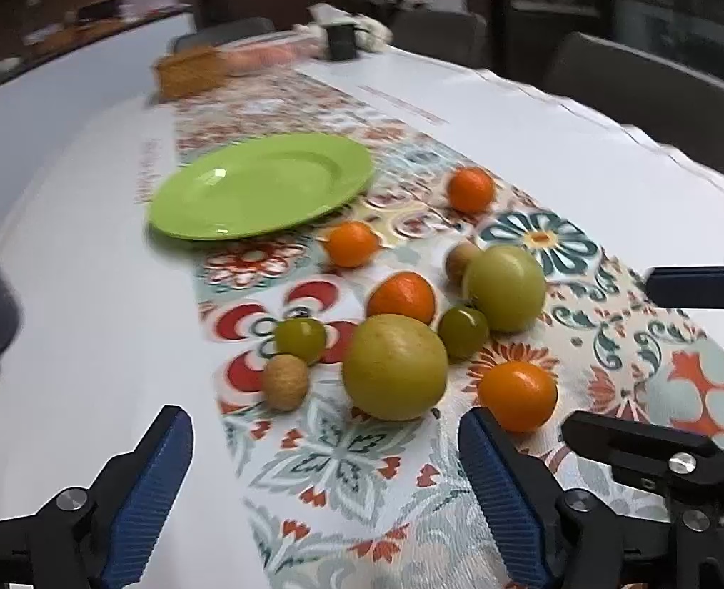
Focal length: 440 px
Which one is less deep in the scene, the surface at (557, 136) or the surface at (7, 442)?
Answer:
The surface at (7, 442).
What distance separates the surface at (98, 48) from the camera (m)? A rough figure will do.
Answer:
1.46 m.
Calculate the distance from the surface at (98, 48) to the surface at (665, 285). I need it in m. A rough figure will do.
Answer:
2.12 m.
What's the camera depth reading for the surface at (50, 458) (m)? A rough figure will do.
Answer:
0.19 m.
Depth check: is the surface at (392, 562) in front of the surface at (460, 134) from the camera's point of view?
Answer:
Yes.
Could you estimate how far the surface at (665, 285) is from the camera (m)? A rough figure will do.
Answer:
0.16 m.
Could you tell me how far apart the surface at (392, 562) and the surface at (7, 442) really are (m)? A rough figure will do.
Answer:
0.24 m.
